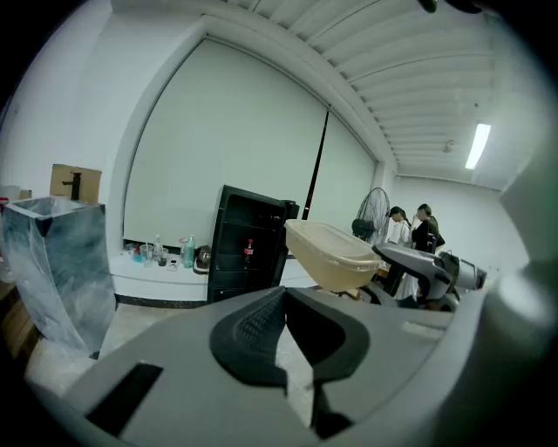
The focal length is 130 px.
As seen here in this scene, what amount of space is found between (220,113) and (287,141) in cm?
72.1

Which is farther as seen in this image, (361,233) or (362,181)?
(362,181)

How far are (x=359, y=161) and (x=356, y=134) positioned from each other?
51.6cm

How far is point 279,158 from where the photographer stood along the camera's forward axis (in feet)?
4.20

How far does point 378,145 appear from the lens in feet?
6.88

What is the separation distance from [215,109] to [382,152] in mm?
3131

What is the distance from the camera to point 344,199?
2.02 metres

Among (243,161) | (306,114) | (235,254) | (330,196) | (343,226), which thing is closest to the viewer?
(235,254)

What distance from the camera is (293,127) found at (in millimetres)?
1286

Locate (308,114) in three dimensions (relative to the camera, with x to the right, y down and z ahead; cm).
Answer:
(33.8, -135.5, 135.2)

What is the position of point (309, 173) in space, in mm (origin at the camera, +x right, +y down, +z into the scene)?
(341, -610, 1527)

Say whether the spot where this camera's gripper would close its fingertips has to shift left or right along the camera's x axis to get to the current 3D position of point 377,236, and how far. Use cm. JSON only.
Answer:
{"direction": "right", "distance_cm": 95.2}

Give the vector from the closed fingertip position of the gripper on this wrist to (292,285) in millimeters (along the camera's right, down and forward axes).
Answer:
(125, 668, 1338)

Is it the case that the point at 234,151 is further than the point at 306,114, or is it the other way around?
the point at 306,114

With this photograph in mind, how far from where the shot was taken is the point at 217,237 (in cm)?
58.2

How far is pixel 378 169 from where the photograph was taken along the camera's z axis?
2493 millimetres

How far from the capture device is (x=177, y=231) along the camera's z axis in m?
0.92

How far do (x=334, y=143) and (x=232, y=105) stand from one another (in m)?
1.44

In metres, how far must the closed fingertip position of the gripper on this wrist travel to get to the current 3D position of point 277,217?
0.67

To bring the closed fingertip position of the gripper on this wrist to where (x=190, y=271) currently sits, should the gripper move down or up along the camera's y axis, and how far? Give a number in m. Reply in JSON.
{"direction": "down", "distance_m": 0.329}

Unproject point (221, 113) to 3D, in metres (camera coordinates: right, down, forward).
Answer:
(-0.525, -0.957, 0.895)

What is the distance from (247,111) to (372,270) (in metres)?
1.47

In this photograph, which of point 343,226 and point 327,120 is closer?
point 327,120

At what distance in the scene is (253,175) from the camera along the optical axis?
1178 millimetres

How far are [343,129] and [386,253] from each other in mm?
2399

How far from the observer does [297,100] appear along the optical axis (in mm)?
1237

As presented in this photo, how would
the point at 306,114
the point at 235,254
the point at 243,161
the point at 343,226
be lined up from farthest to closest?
1. the point at 343,226
2. the point at 306,114
3. the point at 243,161
4. the point at 235,254
